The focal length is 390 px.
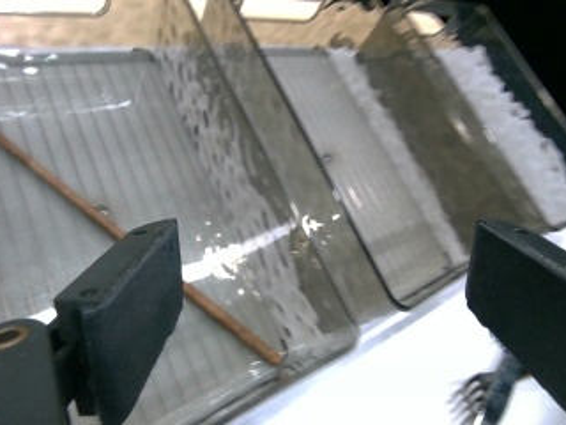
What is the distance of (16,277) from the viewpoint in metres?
0.201

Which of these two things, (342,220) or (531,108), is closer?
(342,220)

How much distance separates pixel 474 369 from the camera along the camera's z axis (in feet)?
0.975

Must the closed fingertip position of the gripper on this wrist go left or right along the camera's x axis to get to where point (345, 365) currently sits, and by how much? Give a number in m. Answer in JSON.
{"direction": "right", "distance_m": 0.029}

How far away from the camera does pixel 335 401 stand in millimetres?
241

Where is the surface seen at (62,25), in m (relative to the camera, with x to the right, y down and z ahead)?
(-0.147, -0.124, 0.259)

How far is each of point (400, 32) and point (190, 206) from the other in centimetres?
25.2

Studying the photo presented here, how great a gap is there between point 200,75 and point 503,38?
372 millimetres

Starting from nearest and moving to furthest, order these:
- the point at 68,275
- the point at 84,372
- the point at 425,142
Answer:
the point at 84,372 < the point at 68,275 < the point at 425,142

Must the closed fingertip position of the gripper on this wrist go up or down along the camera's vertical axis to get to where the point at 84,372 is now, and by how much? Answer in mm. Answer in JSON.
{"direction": "down", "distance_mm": 20}

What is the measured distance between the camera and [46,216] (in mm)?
220

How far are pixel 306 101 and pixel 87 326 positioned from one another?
31.9 cm

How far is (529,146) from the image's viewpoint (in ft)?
1.387

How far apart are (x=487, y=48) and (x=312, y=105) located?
0.250 meters

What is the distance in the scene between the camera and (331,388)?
244 mm

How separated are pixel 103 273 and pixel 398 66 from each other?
0.345 meters

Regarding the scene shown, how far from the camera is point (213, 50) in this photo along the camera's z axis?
0.229 metres

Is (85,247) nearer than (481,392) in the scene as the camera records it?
Yes

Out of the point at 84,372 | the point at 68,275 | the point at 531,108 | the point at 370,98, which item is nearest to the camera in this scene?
the point at 84,372

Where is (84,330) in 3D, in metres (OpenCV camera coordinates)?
(-0.032, 0.019, 0.062)

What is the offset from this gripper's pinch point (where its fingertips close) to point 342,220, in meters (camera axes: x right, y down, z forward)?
(0.020, -0.003, 0.101)

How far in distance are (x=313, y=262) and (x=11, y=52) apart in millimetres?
242

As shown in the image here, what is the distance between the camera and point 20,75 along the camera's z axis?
0.252 metres

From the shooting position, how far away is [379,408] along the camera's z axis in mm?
251

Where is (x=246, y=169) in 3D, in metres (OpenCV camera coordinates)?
(-0.021, -0.025, 0.226)

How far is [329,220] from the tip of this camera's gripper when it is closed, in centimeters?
11.1

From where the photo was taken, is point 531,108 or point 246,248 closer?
point 246,248
